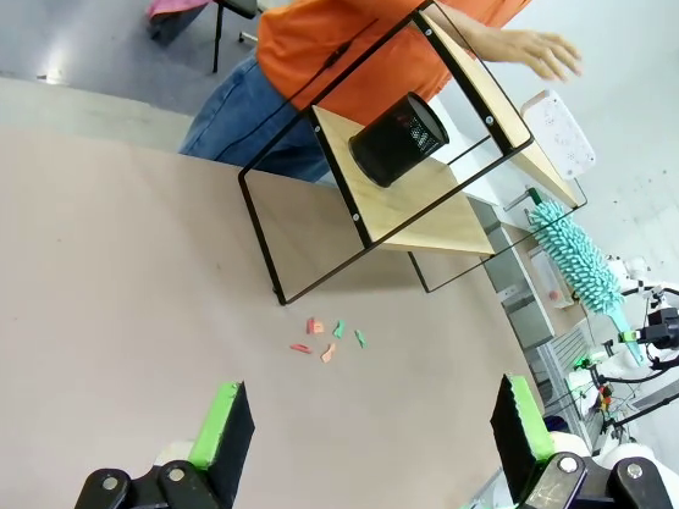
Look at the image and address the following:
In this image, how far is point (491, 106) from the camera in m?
0.403

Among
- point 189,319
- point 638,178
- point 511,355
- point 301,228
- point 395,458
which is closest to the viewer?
point 189,319

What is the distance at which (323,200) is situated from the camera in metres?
0.824

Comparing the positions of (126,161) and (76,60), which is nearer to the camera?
(126,161)

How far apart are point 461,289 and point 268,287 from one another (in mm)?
651

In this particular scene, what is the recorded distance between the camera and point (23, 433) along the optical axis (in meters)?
0.275

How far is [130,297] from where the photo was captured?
429mm

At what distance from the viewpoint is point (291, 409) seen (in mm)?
506

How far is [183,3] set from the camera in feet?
4.652

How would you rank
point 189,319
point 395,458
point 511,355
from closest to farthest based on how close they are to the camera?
1. point 189,319
2. point 395,458
3. point 511,355

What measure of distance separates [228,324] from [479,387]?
61.3 centimetres

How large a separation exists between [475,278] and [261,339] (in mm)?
846

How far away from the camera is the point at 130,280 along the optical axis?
0.440m

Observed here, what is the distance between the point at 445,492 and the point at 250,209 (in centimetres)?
54.1

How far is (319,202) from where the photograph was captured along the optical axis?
2.657ft

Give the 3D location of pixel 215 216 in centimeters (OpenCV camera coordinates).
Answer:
(-17.2, -5.4, 59.6)

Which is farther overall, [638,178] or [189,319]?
[638,178]

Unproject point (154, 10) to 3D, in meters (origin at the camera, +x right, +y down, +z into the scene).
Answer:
(-0.724, -0.977, 1.458)

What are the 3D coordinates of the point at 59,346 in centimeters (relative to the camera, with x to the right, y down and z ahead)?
(-25.8, 8.0, 34.3)

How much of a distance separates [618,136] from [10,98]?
13.403ft

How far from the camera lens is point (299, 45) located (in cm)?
64.3

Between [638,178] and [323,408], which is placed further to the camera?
[638,178]

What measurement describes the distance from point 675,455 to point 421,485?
3.442 m
